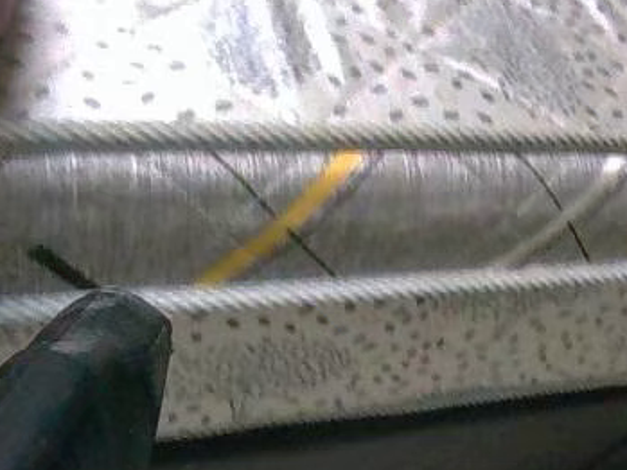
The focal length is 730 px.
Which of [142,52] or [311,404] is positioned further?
[311,404]

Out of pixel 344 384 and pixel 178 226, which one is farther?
pixel 344 384

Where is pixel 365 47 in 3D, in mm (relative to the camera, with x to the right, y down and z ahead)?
(27, -96, 386)

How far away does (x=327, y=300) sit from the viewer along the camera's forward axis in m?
0.350

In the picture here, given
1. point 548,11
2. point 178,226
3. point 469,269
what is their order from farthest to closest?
point 548,11
point 469,269
point 178,226

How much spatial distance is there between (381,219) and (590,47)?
0.648 feet

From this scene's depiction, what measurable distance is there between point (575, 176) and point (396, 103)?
0.327ft

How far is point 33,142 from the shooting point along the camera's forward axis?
0.288 metres

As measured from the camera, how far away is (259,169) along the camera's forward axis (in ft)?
1.038

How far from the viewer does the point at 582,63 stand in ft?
1.401

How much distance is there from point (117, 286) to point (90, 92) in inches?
3.22

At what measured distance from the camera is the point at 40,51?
32.6 cm

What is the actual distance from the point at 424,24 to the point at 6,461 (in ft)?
1.278

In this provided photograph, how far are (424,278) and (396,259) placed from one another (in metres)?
0.022

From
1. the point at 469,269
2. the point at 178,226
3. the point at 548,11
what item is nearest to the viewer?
the point at 178,226

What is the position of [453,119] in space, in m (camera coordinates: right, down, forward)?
(0.069, -0.056, 0.361)

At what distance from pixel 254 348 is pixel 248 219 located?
84 mm

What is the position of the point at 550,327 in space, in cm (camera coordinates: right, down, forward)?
(14.2, 5.6, 42.9)

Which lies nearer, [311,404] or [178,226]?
[178,226]

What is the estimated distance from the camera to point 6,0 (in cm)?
26.4

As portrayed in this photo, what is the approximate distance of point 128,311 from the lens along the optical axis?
9.2cm

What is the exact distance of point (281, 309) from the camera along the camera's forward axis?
351mm

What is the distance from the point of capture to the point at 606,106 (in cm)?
40.4
